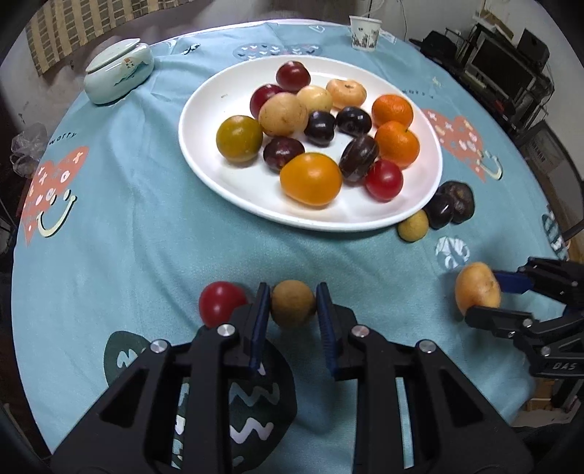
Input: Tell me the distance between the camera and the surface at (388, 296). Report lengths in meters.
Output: approximately 0.147 m
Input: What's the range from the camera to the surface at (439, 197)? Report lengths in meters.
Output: approximately 0.166 m
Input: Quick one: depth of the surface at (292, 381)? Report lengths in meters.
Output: approximately 0.117 m
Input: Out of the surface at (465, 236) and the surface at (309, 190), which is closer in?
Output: the surface at (309, 190)
